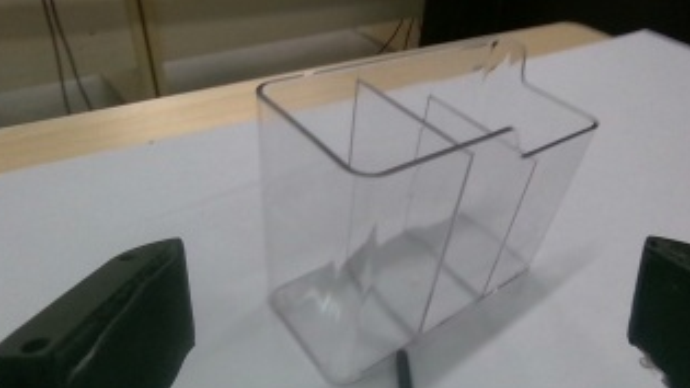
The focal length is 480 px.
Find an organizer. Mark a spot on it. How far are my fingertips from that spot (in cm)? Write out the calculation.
Where the fingertips would meet: pixel (404, 257), depth ≈ 11.4 cm
Organizer: pixel (404, 229), depth ≈ 14.7 cm
Ahead = object depth - fingertip depth = 14.7 - 11.4 = 3.3 cm
Right of the fingertips ≈ 0.3 cm
Down from the fingertips ≈ -0.6 cm
Total distance = √(ahead² + right² + down²) = √(3.3² + 0.3² + (-0.6)²) = 3.4 cm
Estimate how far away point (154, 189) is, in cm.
26.8
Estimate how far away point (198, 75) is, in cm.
159.6
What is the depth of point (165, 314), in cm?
7.9
